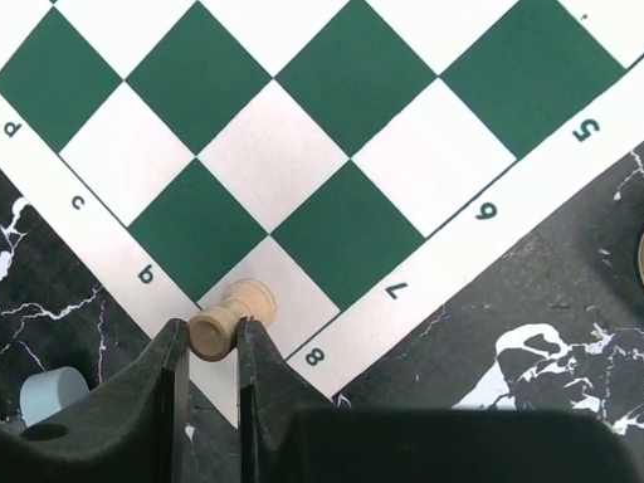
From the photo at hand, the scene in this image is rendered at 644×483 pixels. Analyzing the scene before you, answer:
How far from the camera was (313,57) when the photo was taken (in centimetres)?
18.2

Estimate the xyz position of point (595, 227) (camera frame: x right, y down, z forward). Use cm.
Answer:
(8.5, -0.4, 18.5)

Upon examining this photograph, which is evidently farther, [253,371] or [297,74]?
[297,74]

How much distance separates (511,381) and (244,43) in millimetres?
144

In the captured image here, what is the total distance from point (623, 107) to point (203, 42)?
0.13 m

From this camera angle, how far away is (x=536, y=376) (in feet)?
0.63

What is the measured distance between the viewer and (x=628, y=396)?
19.1 cm

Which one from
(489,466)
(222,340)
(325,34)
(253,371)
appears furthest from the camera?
(325,34)

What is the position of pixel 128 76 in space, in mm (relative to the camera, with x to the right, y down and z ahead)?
(-67, -58, 185)

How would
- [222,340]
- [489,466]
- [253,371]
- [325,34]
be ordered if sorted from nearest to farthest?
1. [489,466]
2. [253,371]
3. [222,340]
4. [325,34]

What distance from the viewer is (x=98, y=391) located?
87 mm

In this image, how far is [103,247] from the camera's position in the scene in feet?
0.63

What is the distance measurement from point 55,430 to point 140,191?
134mm

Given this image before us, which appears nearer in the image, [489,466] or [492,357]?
[489,466]

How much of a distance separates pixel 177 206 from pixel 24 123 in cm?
6.6

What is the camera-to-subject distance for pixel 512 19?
17.9 centimetres

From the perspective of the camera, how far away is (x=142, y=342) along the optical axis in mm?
196

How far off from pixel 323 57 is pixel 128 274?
10.1 cm

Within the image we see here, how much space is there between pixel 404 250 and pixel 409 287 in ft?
0.04

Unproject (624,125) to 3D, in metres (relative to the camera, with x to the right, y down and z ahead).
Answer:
(0.090, -0.035, 0.180)

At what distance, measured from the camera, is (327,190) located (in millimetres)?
187

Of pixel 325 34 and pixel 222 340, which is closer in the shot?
pixel 222 340

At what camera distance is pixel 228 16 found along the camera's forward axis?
7.15 inches
